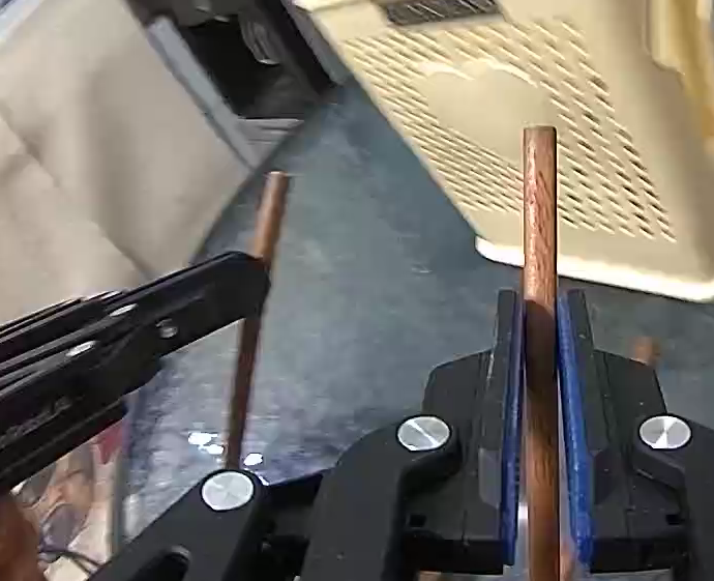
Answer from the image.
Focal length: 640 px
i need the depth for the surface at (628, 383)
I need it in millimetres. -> 92 mm
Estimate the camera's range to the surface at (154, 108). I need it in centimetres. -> 110.7 cm
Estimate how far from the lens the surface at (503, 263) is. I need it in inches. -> 12.1 in
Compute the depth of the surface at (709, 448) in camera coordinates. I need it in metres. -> 0.071 m
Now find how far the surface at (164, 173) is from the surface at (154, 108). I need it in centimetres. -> 11.9 cm
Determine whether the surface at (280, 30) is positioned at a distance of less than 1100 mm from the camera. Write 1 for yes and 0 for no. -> 1
